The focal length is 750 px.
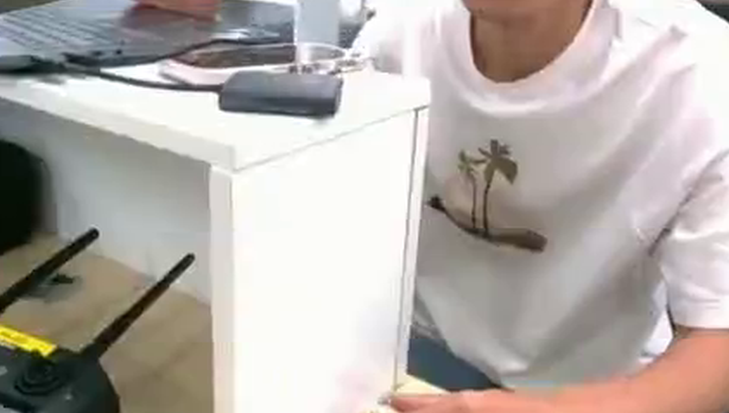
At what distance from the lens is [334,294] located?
0.48 meters

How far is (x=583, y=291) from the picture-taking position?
2.578ft

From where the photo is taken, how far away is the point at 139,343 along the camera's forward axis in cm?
62.4

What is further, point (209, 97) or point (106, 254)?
point (106, 254)

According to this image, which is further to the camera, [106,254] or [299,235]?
[106,254]

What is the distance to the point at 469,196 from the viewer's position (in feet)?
2.69

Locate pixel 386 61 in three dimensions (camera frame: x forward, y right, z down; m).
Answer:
(0.833, 0.023, -0.161)

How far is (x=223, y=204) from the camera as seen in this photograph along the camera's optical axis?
1.241ft

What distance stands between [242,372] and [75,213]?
1.374 ft

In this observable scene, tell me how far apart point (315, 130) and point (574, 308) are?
47.8cm

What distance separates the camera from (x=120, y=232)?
28.87 inches

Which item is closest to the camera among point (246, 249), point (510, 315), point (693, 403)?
point (246, 249)

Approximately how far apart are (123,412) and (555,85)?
47.4 centimetres

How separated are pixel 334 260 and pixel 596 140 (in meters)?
0.35

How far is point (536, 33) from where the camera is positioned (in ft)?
2.26

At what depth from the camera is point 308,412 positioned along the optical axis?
0.49 m

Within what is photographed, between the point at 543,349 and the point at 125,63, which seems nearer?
the point at 125,63

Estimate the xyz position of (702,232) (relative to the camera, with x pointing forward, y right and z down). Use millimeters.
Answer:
(678, 294, 22)

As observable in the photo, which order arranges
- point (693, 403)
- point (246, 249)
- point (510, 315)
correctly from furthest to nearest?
point (510, 315)
point (693, 403)
point (246, 249)

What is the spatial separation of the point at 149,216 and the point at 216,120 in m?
0.33

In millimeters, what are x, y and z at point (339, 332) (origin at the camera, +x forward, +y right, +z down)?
(500, -17, 83)

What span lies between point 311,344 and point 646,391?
0.27 meters

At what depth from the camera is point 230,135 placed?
1.269ft
